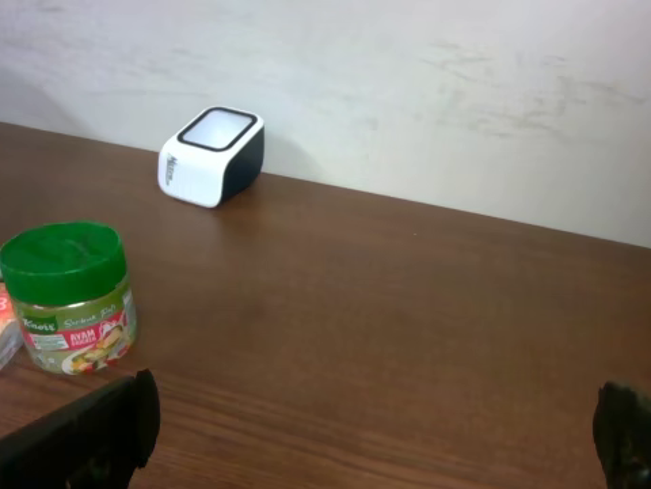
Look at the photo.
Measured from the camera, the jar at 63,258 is 11 in away.
